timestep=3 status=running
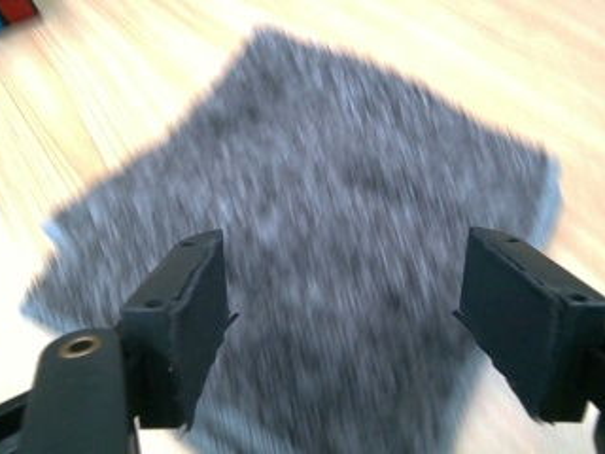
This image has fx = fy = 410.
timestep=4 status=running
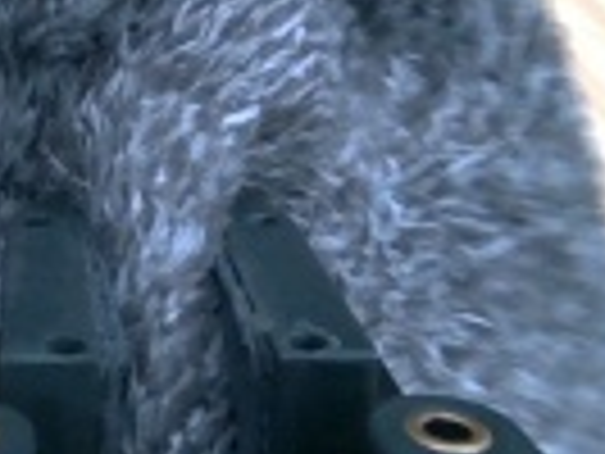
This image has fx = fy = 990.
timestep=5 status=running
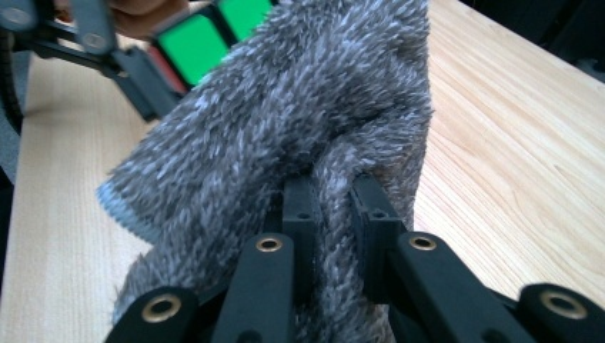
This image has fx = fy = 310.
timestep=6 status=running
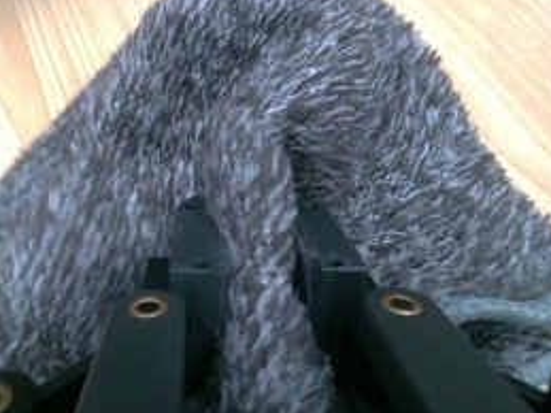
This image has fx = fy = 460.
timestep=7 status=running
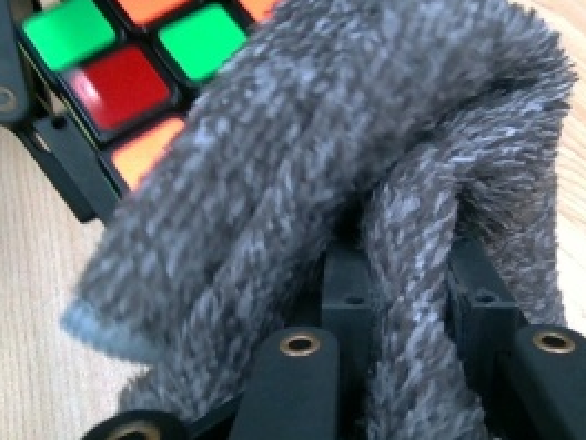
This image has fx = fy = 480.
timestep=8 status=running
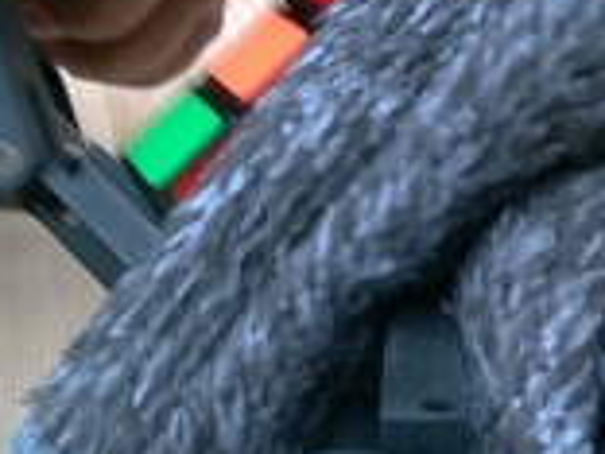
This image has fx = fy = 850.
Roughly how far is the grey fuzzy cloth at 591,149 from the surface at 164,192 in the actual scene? 7.2 cm
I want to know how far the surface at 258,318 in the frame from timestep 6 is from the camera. 7.5 cm
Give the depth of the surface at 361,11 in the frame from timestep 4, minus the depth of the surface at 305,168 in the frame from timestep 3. -5.3 cm
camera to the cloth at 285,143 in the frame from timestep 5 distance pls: 8.7 cm
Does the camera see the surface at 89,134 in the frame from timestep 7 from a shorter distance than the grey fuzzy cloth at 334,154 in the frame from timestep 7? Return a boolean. False
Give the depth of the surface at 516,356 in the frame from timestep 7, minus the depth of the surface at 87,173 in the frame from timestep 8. -6.8 cm
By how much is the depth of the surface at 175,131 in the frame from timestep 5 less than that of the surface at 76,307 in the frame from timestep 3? 6.7 cm
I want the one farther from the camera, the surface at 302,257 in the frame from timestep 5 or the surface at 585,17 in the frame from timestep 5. The surface at 585,17 in the frame from timestep 5
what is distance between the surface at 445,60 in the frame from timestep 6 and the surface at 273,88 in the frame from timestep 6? 8.5 cm
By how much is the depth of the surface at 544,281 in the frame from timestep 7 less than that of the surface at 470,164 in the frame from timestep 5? 16.5 cm
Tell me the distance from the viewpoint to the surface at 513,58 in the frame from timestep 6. 15.7 cm
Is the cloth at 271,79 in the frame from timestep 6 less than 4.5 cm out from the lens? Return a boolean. False
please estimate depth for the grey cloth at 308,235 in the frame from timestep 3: 16.3 cm
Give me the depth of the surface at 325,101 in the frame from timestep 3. 20.3 cm
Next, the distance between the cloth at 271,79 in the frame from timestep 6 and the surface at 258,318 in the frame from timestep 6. 4.5 cm
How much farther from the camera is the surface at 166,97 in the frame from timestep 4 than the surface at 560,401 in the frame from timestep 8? 2.9 cm
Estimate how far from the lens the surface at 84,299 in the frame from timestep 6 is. 7.9 cm
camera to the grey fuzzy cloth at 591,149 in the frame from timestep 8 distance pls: 8.1 cm
